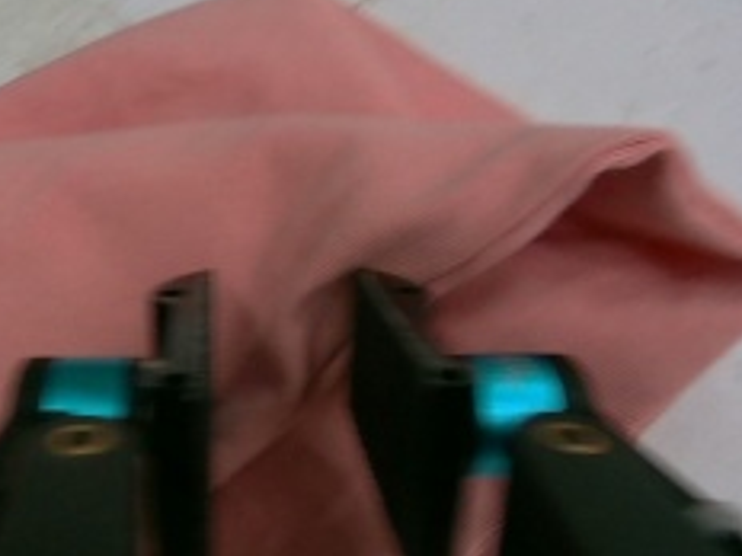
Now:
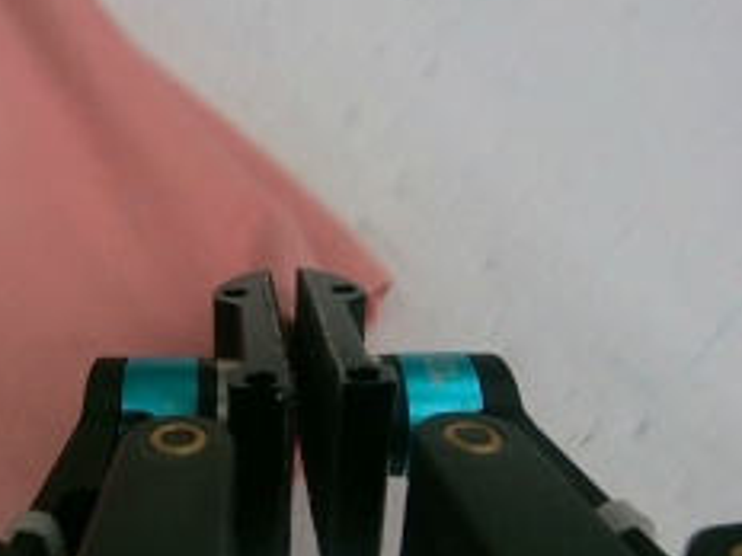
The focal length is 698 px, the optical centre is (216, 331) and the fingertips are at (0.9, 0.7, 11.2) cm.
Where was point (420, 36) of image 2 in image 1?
[691, 35]
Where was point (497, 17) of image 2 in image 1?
out of view
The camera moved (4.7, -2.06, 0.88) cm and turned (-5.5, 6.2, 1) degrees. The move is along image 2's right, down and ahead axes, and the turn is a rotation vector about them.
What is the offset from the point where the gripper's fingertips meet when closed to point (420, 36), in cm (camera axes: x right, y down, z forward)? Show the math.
Same point in image 1: (691, 35)
Lens distortion: small
Without the rotation = (691, 35) rotated by (5.5, -6.2, -1) degrees = (600, -33)
Disparity in x = 600 - 420 = 180 px
Pixels from centre = 600 - 216 = 384 px
Depth = (focal length * move right - pixels from centre * move ahead) / disparity = (698 * 4.7 - 384 * 0.88) / 180 = (3280.6 - 337.92) / 180 = 2942.68 / 180 = 16.3 cm
Right of the camera = (x - centre x) * depth / focal length = (420 - 216) * 16.3 / 698 = 4.8 cm
Down from the camera = (y - centre y) * depth / focal length = (36 - 331) * 16.3 / 698 = -6.9 cm
From the fingertips = (right, down, depth) - fingertips = (4.8, -6.9, 16.3) - (0.9, 0.7, 11.2) = (3.9, -7.6, 5.1) cm
Would the fingertips close on that exact spot? no
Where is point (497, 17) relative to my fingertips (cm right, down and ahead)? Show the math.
Same point in image 1: out of view, so can't triangulate
Estimated depth ~ 16.2 cm
Right of the camera = (x - centre x) * depth / focal length = (497 - 216) * 16.2 / 698 = 6.5 cm
Down from the camera = (y - centre y) * depth / focal length = (17 - 331) * 16.2 / 698 = -7.3 cm
From the fingertips = (right, down, depth) - fingertips = (6.5, -7.3, 16.2) - (0.9, 0.7, 11.2) = (5.6, -8.0, 5.0) cm
Would the fingertips close on that exact spot? no
